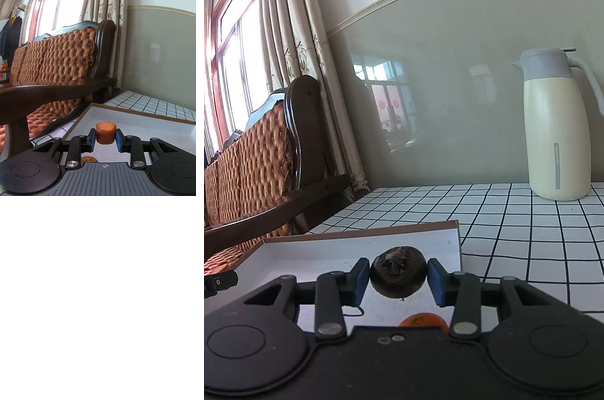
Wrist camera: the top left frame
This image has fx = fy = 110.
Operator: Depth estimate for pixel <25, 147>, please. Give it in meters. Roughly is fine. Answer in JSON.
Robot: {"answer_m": 0.26}
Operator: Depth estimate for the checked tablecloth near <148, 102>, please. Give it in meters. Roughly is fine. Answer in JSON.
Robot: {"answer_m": 0.49}
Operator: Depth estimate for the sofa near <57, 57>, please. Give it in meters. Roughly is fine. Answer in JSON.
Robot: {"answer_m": 0.66}
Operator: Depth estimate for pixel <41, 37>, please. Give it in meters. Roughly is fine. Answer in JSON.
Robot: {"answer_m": 0.90}
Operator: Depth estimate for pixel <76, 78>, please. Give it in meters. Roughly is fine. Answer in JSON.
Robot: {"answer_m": 0.56}
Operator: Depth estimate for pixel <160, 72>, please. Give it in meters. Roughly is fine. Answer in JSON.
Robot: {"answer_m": 0.54}
